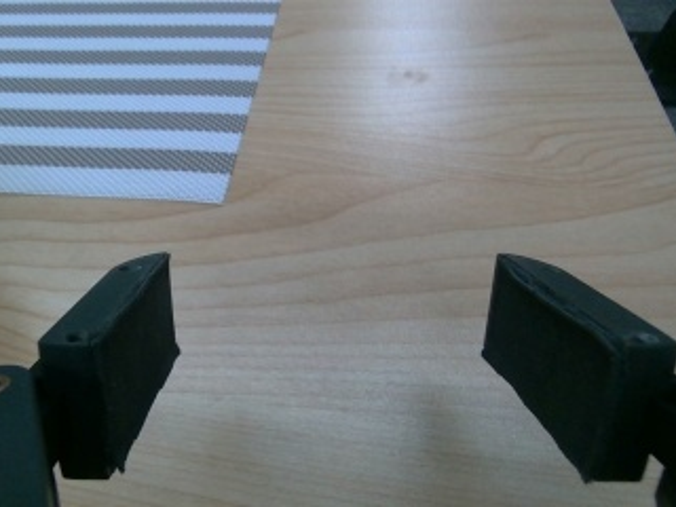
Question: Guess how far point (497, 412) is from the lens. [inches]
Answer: Depth: 5.0 in.

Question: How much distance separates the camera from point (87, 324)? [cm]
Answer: I'd estimate 6.7 cm.

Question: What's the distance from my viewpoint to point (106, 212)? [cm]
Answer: I'd say 16.2 cm.

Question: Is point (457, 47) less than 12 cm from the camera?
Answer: nope

